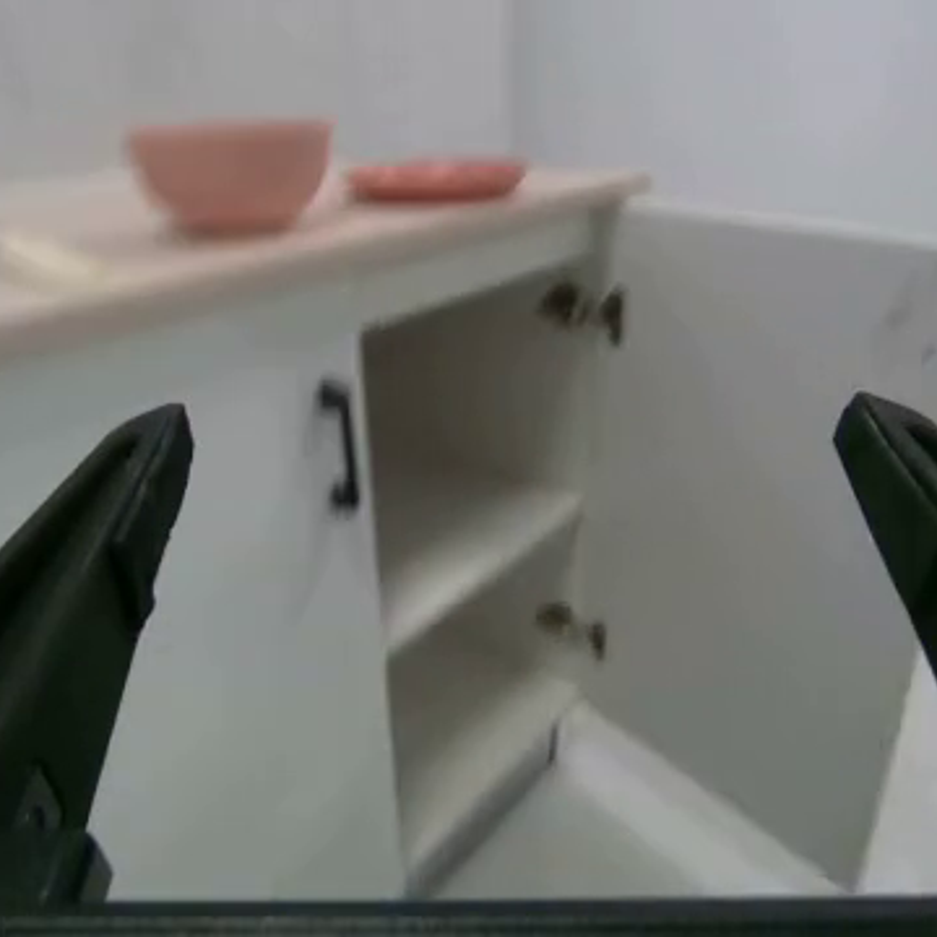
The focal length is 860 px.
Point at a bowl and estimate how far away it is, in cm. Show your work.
Location: (230, 170)
Edges: (139, 176), (324, 176)
Size in pixels = 324 − 139 = 185 px
Physical size ≈ 12.8 cm
Depth = focal length × physical size / size in pixels = 860 × 12.8 / 185 = 59.5 cm
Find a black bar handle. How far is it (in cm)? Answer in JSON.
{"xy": [334, 391], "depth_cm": 63.9}
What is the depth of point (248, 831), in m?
0.666
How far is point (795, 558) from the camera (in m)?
0.923
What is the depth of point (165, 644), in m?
0.564
